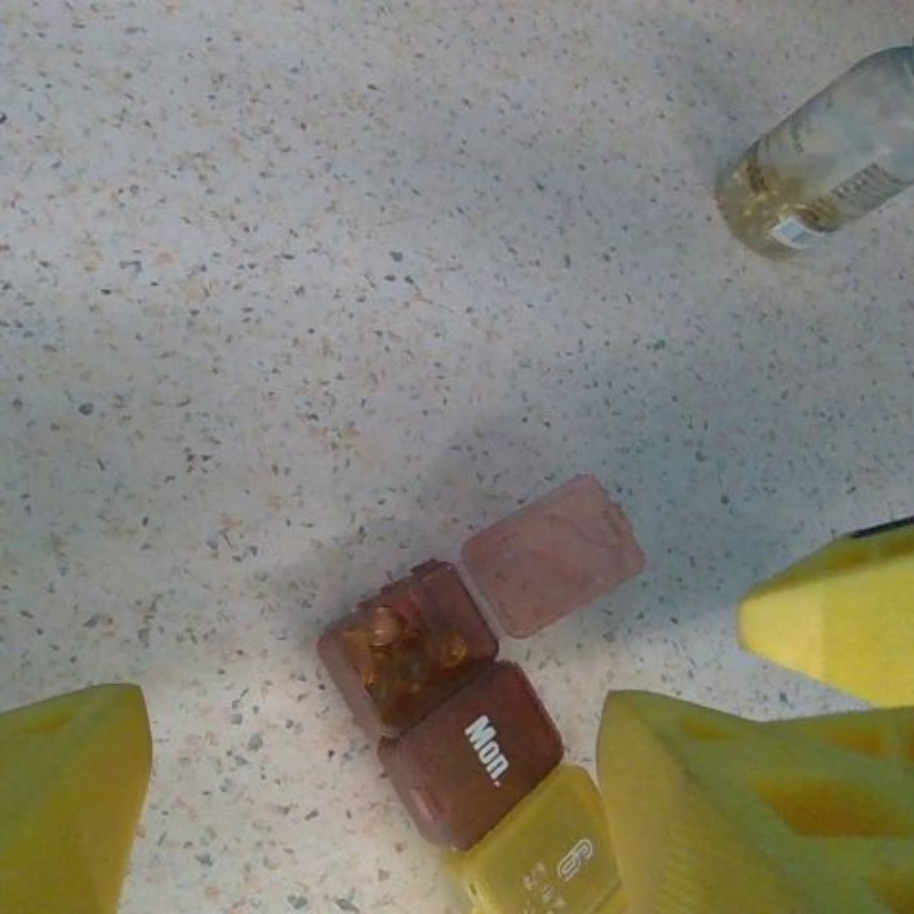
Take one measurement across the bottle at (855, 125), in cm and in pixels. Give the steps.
Physical span ≈ 4.8 cm
Opposite edges: (830, 85), (898, 191)
Span in pixels = √((898 - 830)² + (191 - 85)²) = 126 px
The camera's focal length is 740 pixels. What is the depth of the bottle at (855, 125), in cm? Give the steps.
Depth = focal length × physical span / span in pixels = 740 × 4.8 / 126 = 28.2 cm
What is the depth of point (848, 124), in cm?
27.5
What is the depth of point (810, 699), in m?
0.25
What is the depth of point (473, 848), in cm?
16.2
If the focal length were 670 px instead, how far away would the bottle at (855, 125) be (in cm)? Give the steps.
Depth = focal length × physical span / span in pixels = 670 × 4.8 / 126 = 25.5 cm
